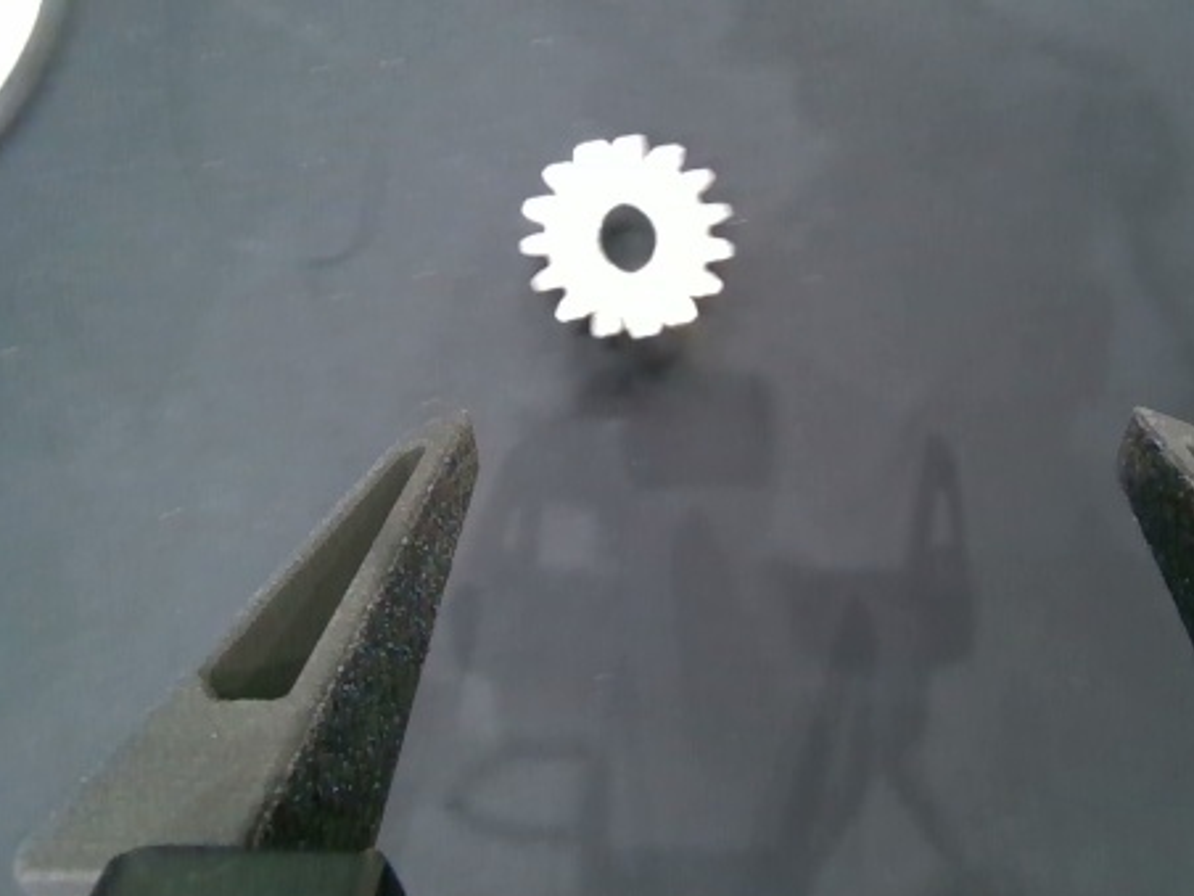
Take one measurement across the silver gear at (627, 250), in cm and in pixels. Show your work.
Real size ≈ 4.0 cm
Edge pixels: (627, 136), (627, 331)
Size in the image = 331 - 136 = 195 px
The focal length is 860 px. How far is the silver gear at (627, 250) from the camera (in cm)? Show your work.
Depth = focal length × real size / size in the image = 860 × 4.0 / 195 = 17.6 cm
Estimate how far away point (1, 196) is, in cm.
19.5
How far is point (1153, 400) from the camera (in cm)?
21.9
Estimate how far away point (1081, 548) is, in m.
0.222
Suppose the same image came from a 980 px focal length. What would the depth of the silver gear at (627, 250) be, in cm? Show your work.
Depth = focal length × real size / size in the image = 980 × 4.0 / 195 = 20.1 cm
